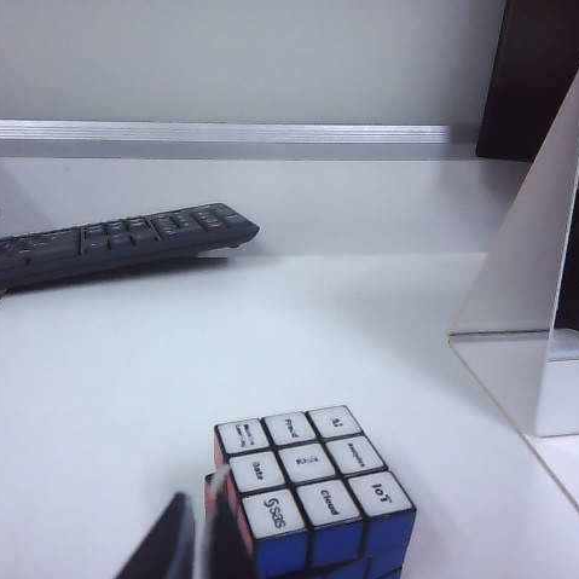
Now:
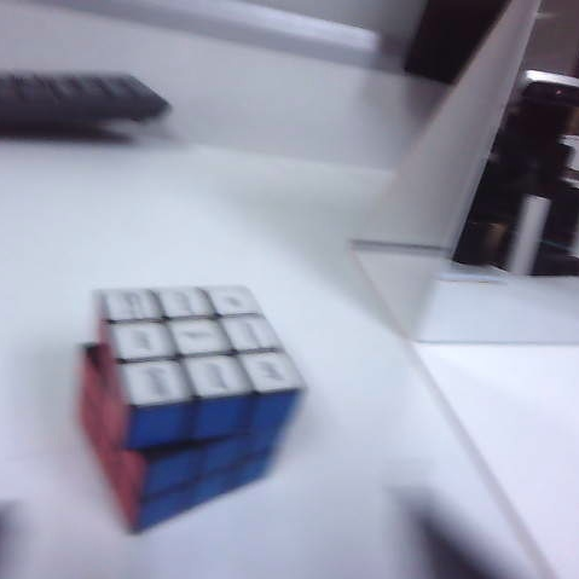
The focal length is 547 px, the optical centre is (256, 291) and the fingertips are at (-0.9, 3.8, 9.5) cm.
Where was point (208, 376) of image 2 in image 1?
[320, 503]
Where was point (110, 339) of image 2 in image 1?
[229, 471]
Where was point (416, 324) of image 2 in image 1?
[530, 417]
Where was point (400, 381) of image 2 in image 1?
[522, 483]
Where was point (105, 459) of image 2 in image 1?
out of view
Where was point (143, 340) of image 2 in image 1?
[257, 471]
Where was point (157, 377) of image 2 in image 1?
[273, 509]
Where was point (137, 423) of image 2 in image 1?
[261, 557]
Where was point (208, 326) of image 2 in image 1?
[314, 451]
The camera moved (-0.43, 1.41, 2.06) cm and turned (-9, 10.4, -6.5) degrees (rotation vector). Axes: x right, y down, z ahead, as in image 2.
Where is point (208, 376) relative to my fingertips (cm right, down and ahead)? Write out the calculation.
In image 1: (320, 503)
Lens distortion: small
Corrected for the turn = (320, 503) rotated by (9, -10.4, 6.5) degrees = (201, 409)
Disparity in y = 409 − 376 = 33 px
Pixels from centre = 409 − 291 = 118 px
Depth = (focal length × move down − pixels from centre × move ahead) ÷ disparity = (547 × 1.41 − 118 × 2.06) ÷ 33 = (771.27 − 243.08) ÷ 33 = 528.19 ÷ 33 = 16.0 cm
Right of the camera = (x − centre x) × depth ÷ focal length = (208 − 256) × 16.0 ÷ 547 = -1.4 cm
Down from the camera = (y − centre y) × depth ÷ focal length = (376 − 291) × 16.0 ÷ 547 = 2.5 cm
Offset = (right, down, depth) − fingertips = (-1.4, 2.5, 16.0) − (-0.9, 3.8, 9.5) = (-0.5, -1.3, 6.5) cm
Is that point where the fingertips would close? no
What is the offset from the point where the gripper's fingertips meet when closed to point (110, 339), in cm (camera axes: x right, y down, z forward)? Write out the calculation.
In image 1: (229, 471)
Lens distortion: small
Corrected for the turn = (229, 471) rotated by (9, -10.4, 6.5) degrees = (115, 374)
Disparity in y = 374 − 339 = 35 px
Pixels from centre = 374 − 291 = 83 px
Depth = (focal length × move down − pixels from centre × move ahead) ÷ disparity = (547 × 1.41 − 83 × 2.06) ÷ 35 = (771.27 − 170.98) ÷ 35 = 600.29 ÷ 35 = 17.2 cm
Right of the camera = (x − centre x) × depth ÷ focal length = (110 − 256) × 17.2 ÷ 547 = -4.6 cm
Down from the camera = (y − centre y) × depth ÷ focal length = (339 − 291) × 17.2 ÷ 547 = 1.5 cm
Offset = (right, down, depth) − fingertips = (-4.6, 1.5, 17.2) − (-0.9, 3.8, 9.5) = (-3.7, -2.3, 7.7) cm
Is that point where the fingertips would close? no
